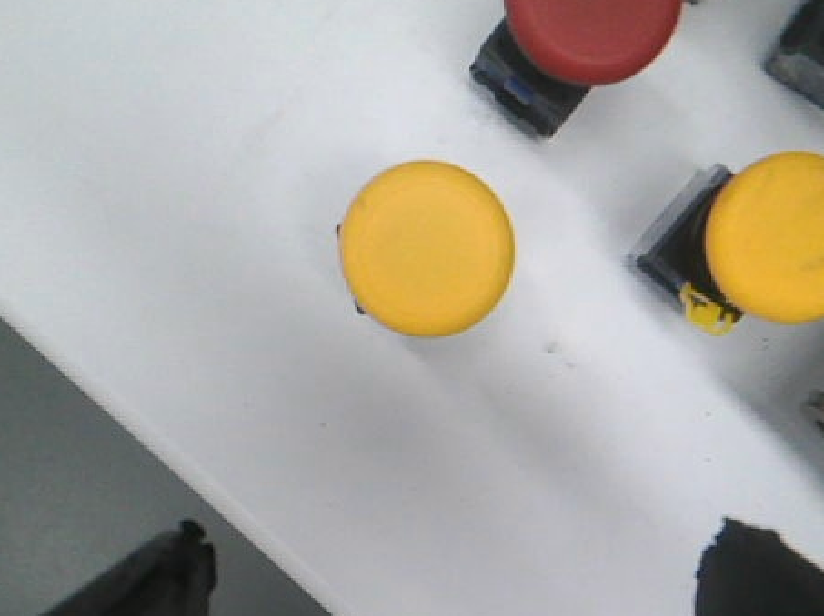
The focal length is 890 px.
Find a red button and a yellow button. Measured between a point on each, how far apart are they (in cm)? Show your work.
Red button: at (588, 37), depth ~ 18.6 cm
Yellow button: at (426, 233), depth ~ 19.0 cm
Offset in the image plane ~ 5.2 cm
Depth offset = 19.0 - 18.6 = 0.4 cm
Total distance = sqrt(offset in the image plane**2 + depth offset**2) = sqrt(5.2**2 + 0.4**2) = 5.2 cm
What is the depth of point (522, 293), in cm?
26.7
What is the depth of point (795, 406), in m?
0.275
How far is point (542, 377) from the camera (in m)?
0.270
